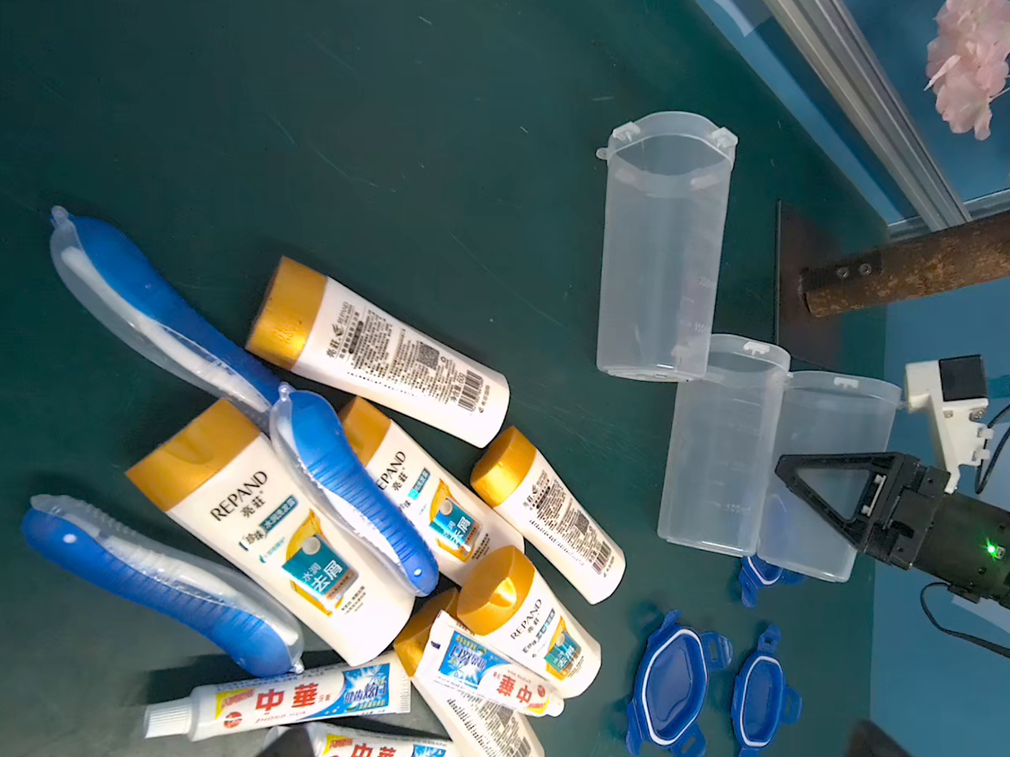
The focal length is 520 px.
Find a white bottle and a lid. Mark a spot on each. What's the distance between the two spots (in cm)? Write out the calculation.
White bottle: pixel (321, 331), depth ~ 22.0 cm
Lid: pixel (504, 465), depth ~ 27.9 cm
Gap across the image ~ 8.8 cm
Depth gap = 27.9 - 22.0 = 5.9 cm
Distance = sqrt(gap across the image**2 + depth gap**2) = sqrt(8.8**2 + 5.9**2) = 10.6 cm
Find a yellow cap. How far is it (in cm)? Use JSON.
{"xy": [217, 436], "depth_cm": 20.1}
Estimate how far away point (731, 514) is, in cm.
36.8
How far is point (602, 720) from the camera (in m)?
0.36
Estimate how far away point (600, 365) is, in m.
0.35
